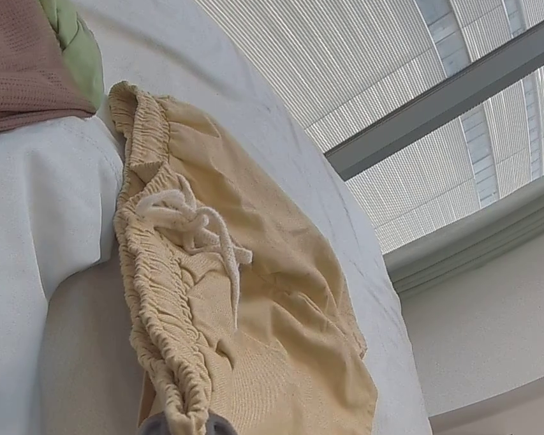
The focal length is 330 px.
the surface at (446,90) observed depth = 140 cm
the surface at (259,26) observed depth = 114 cm
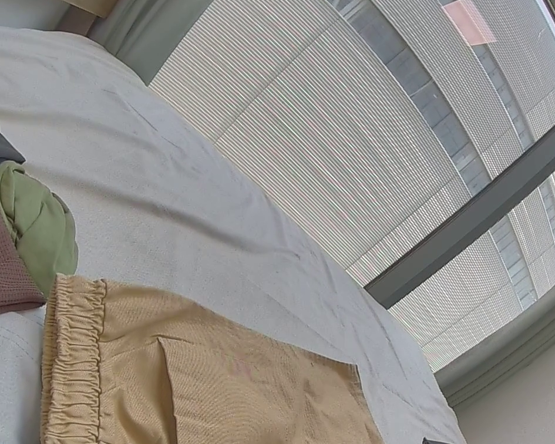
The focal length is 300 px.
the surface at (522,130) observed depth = 127 cm
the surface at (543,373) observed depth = 134 cm
